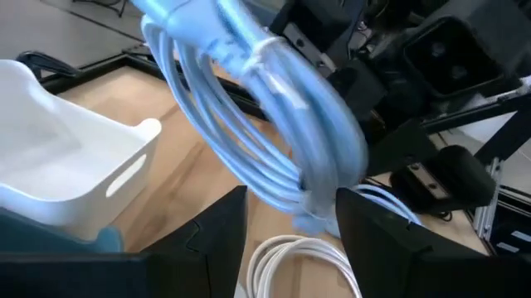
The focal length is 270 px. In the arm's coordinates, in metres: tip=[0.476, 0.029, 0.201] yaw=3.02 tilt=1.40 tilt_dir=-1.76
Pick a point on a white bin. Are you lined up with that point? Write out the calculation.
White bin: pixel (76, 156)
Spot straight below the gripper: (292, 198)
Offset right in the picture ≈ -0.193 m
Offset up in the picture ≈ 0.185 m
Picture right, in the arm's axes = (cos(yaw), sin(yaw)) = (cos(3.02), sin(3.02)) = (-0.993, 0.121)
Picture up, in the arm's axes = (-sin(yaw), cos(yaw)) = (-0.121, -0.993)
Move = offset right × picture right + offset up × picture up = -0.193 × (-0.993, 0.121) + 0.185 × (-0.121, -0.993) = (0.169, -0.207) m
New position = tip + move = (0.476, 0.029) + (0.169, -0.207) = (0.645, -0.178) m
Distance to move = √(0.169² + (-0.207)²) = 0.267 m
Lined up (within 0.02 m)? 0.267 ≥ 0.02, so no
